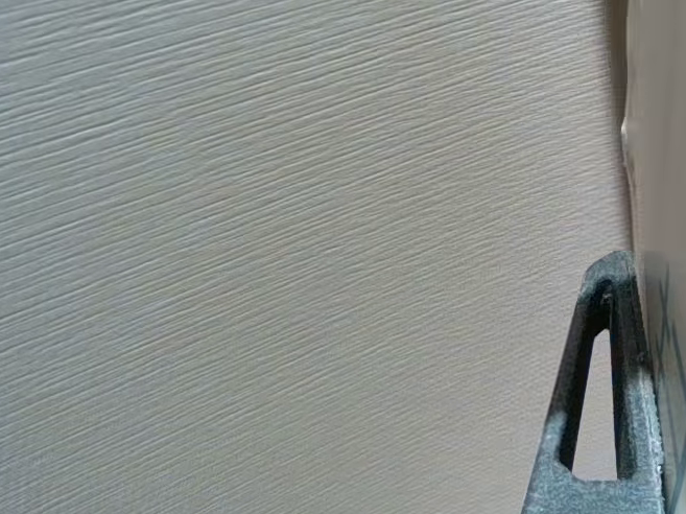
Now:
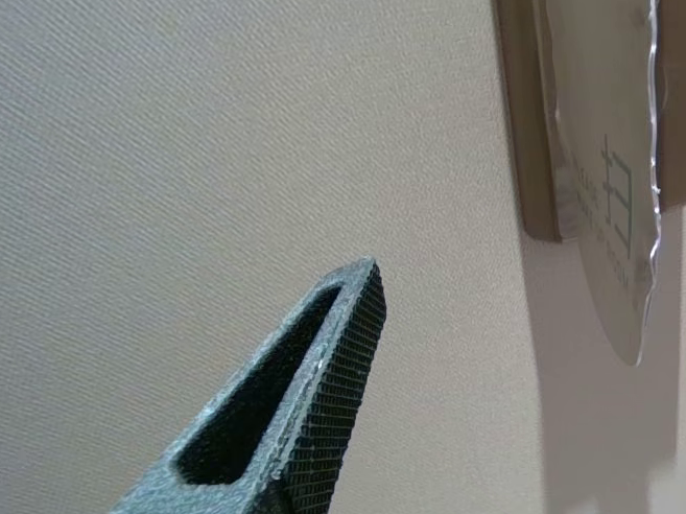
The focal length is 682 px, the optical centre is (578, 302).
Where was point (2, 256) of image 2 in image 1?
out of view
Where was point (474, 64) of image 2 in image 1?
[583, 55]
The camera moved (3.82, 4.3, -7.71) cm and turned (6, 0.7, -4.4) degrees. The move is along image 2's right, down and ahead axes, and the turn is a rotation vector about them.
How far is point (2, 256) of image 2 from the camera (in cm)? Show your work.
Match in image 1: out of view, so can't triangulate
Depth by eye: about 18.8 cm
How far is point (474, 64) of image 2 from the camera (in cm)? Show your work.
Match in image 1: (583, 55)
Lens distortion: small
Corrected for the turn = (583, 55) rotated by (-6, -0.7, 4.4) degrees = (590, 134)
Parallax in x = 590 - 474 = 116 px
Pixels from centre = 590 - 578 = 12 px
Depth = (focal length * move right - pixels from centre * move ahead) / parallax = (682 * 3.82 - 12 * (-7.71)) / 116 = (2605.24 - (-92.52)) / 116 = 2697.76 / 116 = 23.3 cm
